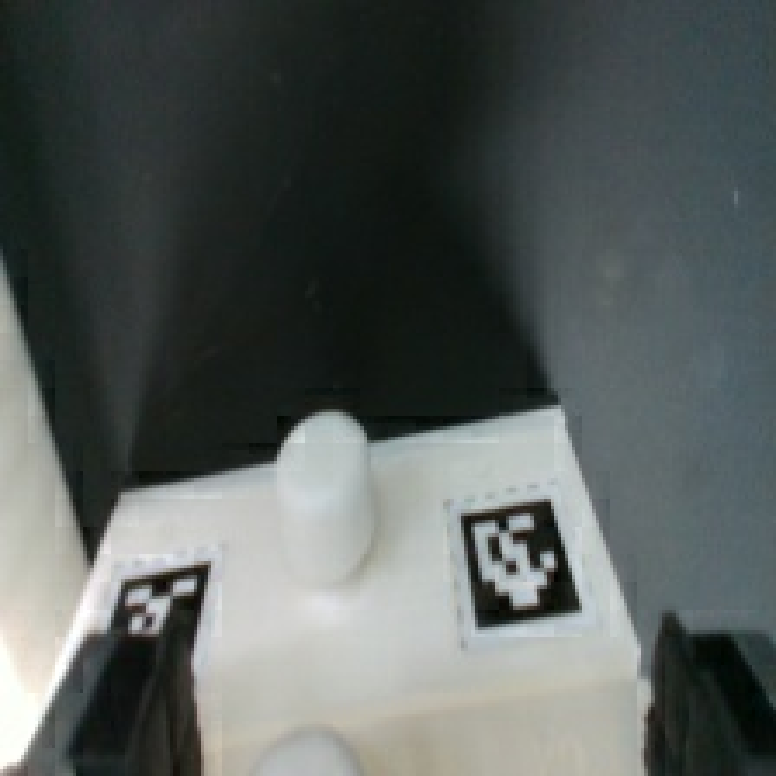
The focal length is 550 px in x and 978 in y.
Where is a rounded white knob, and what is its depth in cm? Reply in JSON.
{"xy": [323, 479], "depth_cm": 10.3}
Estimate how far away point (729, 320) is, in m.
0.132
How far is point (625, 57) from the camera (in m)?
0.114
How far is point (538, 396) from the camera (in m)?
0.135
